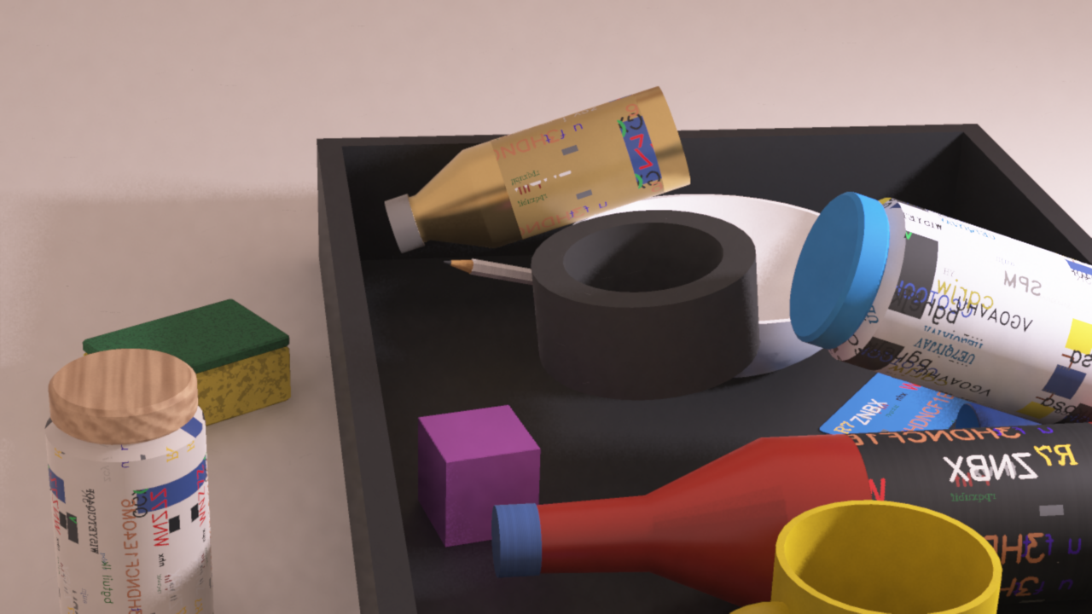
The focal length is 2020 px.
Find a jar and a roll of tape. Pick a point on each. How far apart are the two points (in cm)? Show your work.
Jar: pixel (947, 308), depth ≈ 85.6 cm
Roll of tape: pixel (646, 325), depth ≈ 91.4 cm
Difference across the image ≈ 12.5 cm
Depth difference = 91.4 - 85.6 = 5.8 cm
Straight-line distance = √(difference across the image² + depth difference²) = √(12.5² + 5.8²) = 13.8 cm
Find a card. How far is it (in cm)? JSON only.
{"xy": [894, 408], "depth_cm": 104.1}
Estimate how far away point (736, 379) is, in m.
1.07
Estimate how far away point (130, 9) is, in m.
1.65
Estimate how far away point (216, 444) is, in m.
0.99
